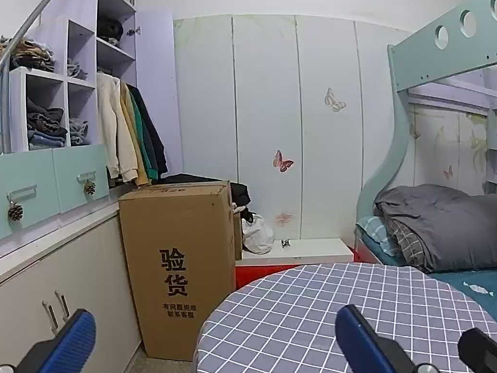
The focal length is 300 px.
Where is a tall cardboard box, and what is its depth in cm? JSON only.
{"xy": [178, 229], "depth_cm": 117.2}
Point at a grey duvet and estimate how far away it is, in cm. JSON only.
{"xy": [463, 232], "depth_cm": 102.8}
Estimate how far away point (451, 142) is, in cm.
148.9
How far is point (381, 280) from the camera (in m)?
0.587
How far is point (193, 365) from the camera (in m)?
0.458
